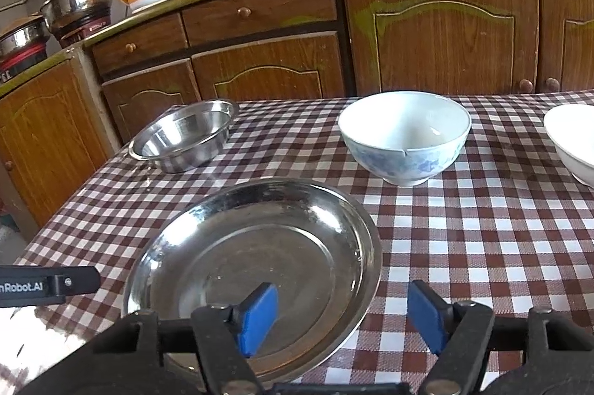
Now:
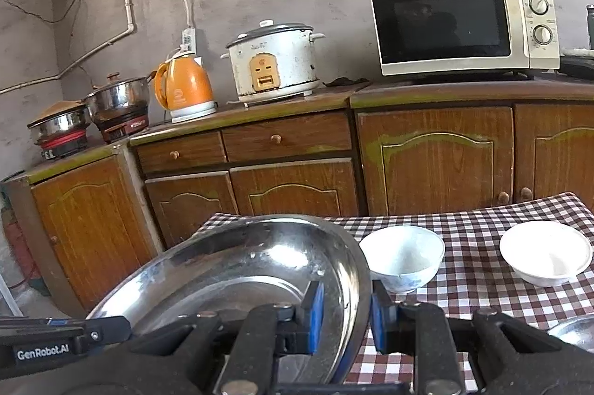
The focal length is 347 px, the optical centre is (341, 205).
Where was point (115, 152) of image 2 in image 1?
[68, 56]
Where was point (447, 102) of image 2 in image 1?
out of view
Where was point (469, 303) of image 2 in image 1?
[507, 203]
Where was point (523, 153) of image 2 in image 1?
[550, 35]
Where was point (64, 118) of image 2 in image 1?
[20, 34]
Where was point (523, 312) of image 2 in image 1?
[584, 223]
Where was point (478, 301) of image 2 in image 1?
[518, 202]
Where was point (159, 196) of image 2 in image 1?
[117, 99]
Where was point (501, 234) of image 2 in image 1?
[534, 119]
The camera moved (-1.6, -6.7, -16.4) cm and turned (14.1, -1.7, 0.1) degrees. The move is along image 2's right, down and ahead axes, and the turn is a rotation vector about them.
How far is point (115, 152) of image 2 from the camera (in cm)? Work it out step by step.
Same point in image 1: (68, 56)
Lens distortion: too large to triangulate
Depth by eye ~ 97.5 cm
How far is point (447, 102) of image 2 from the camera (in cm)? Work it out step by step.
Same point in image 1: out of view, so can't triangulate
Depth by eye ~ 72.7 cm
